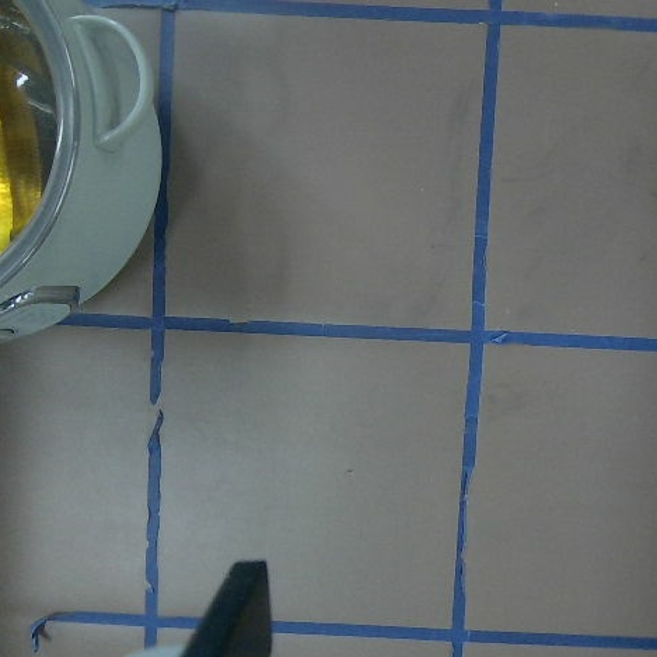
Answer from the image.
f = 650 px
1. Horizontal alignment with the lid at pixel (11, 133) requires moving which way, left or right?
left
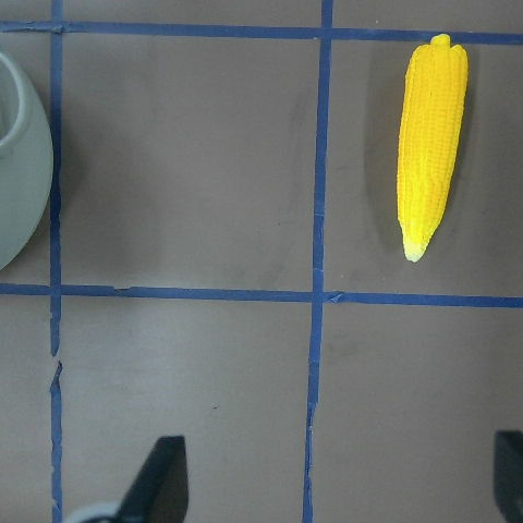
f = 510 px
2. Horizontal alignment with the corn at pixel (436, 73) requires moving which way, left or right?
right
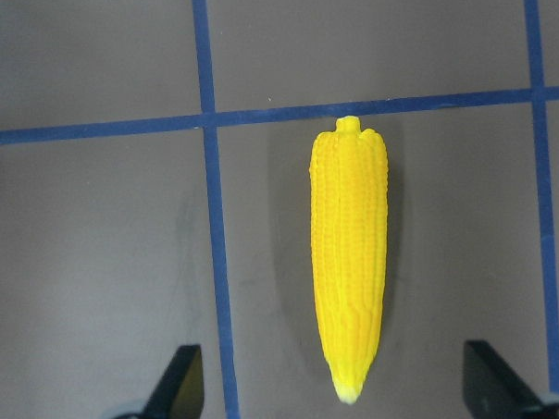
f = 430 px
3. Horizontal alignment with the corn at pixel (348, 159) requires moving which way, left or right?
right
